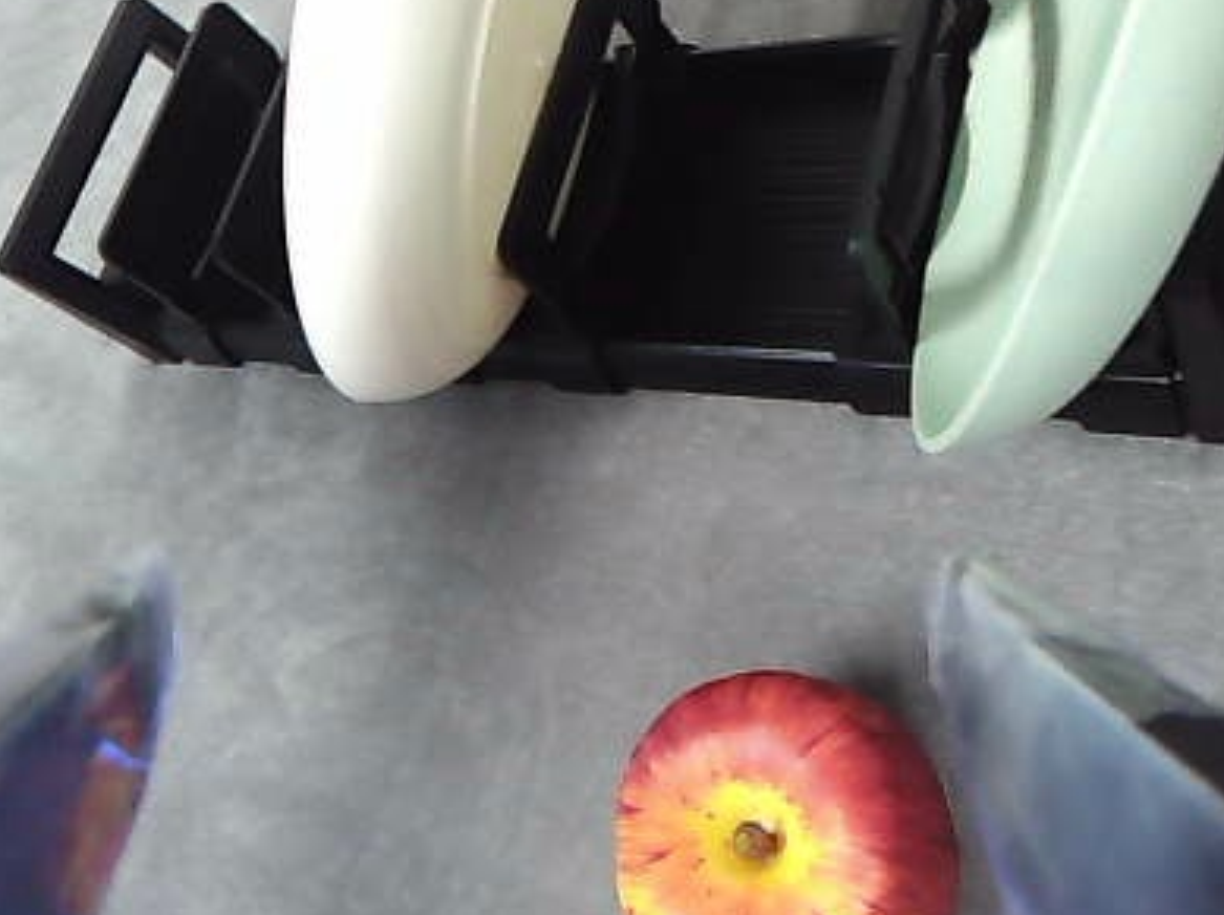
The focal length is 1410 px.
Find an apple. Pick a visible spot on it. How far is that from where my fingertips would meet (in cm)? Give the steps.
Where the fingertips would meet: at (558, 599), depth ≈ 13.4 cm
Apple: at (791, 866), depth ≈ 28.2 cm
Ahead = object depth − fingertip depth = 28.2 − 13.4 = 14.8 cm
Right of the fingertips ≈ 4.6 cm
Down from the fingertips ≈ 8.2 cm
Straight-line distance = √(ahead² + right² + down²) = √(14.8² + 4.6² + 8.2²) = 17.5 cm
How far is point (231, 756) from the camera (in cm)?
44.6
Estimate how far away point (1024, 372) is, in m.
0.243
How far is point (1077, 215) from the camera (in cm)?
21.6
